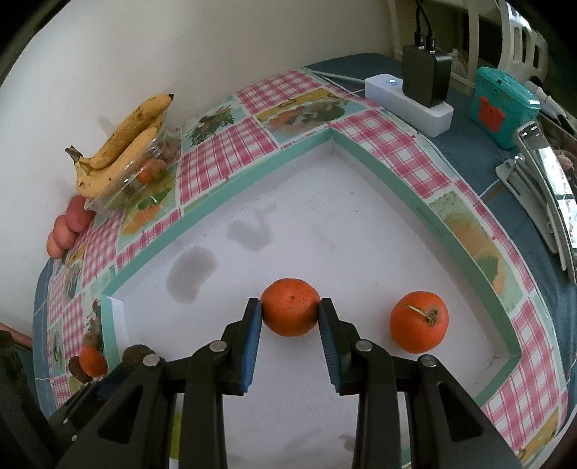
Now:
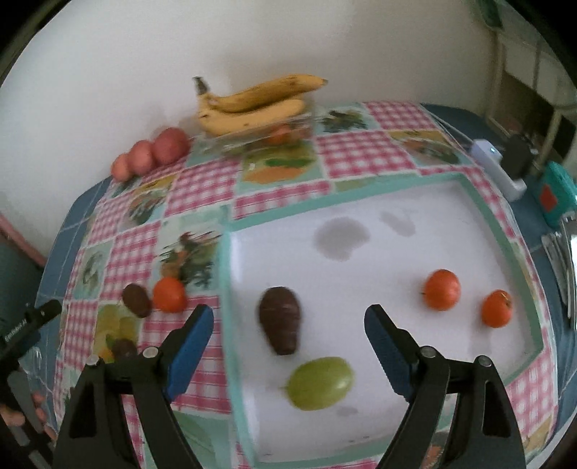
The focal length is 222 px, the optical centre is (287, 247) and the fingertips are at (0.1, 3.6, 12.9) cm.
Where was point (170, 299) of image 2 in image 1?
[92, 366]
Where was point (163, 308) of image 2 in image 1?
[91, 375]
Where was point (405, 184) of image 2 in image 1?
[252, 178]
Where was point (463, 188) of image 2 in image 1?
[342, 148]
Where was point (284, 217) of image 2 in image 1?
[140, 268]
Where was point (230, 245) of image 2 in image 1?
[112, 309]
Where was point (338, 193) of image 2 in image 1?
[179, 223]
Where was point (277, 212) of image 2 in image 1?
[132, 266]
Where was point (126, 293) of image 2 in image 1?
[71, 365]
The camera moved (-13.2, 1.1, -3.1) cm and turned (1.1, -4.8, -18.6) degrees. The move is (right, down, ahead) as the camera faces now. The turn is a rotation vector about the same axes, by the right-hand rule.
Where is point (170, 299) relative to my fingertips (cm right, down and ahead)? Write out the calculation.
Match in image 1: (92, 366)
Lens distortion: too large to triangulate
Depth by eye: about 20.0 cm
Right of the camera: about -11.9 cm
Down from the camera: about 5.3 cm
Offset = (right, down, depth) - fingertips = (-11.9, 5.3, 20.0) - (0.1, 3.6, 12.9) = (-12.0, 1.7, 7.1) cm
Between the fingers? no
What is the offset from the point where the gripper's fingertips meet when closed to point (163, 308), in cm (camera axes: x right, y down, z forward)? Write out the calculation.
Match in image 1: (91, 375)
Lens distortion: too large to triangulate
Depth by eye: about 20.2 cm
Right of the camera: about -13.1 cm
Down from the camera: about 6.4 cm
Offset = (right, down, depth) - fingertips = (-13.1, 6.4, 20.2) - (0.1, 3.6, 12.9) = (-13.2, 2.8, 7.3) cm
Between the fingers? no
